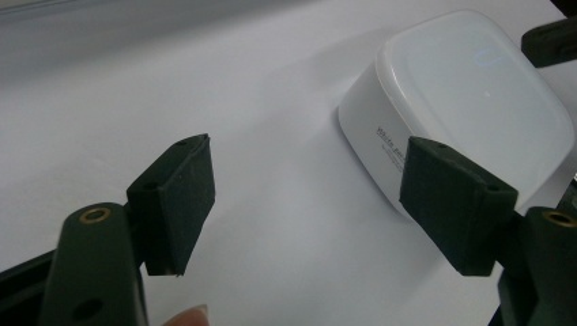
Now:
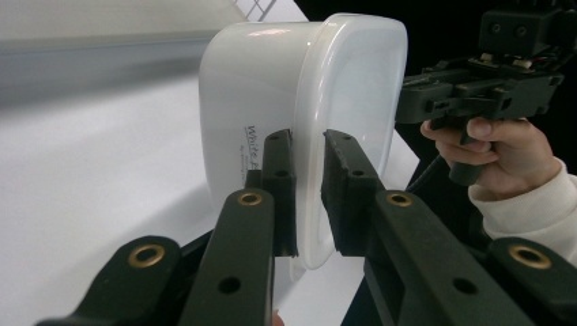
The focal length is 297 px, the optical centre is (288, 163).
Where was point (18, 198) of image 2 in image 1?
[218, 102]
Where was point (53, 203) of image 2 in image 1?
[242, 108]
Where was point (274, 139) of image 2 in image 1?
moved
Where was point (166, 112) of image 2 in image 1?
[323, 25]
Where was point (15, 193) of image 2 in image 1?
[215, 97]
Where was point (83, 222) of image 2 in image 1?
[267, 126]
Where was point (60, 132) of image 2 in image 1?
[239, 45]
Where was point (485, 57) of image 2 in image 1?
out of view
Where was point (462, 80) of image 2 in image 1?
out of view
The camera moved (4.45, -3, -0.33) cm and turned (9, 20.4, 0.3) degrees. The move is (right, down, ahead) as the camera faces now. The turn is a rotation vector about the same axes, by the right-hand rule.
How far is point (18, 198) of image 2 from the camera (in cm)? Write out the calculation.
In image 1: (218, 102)
Lens distortion: small
With the camera's turn undone = (218, 102) rotated by (-9, -20.4, -0.3) degrees = (93, 145)
Parallax in x = 93 − 18 = 75 px
Pixels from centre = 93 − 288 = -195 px
Depth = (focal length × move right − pixels from centre × move ahead) / parallax = (297 × 4.45 − (-195) × (-0.33)) / 75 = (1321.65 − 64.35) / 75 = 1257.3 / 75 = 16.8 cm
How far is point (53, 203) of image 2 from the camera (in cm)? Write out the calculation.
In image 1: (242, 108)
Lens distortion: small
With the camera's turn undone = (242, 108) rotated by (-9, -20.4, -0.3) degrees = (124, 152)
Parallax in x = 124 − 53 = 71 px
Pixels from centre = 124 − 288 = -164 px
Depth = (focal length × move right − pixels from centre × move ahead) / parallax = (297 × 4.45 − (-164) × (-0.33)) / 71 = (1321.65 − 54.12) / 71 = 1267.53 / 71 = 17.9 cm
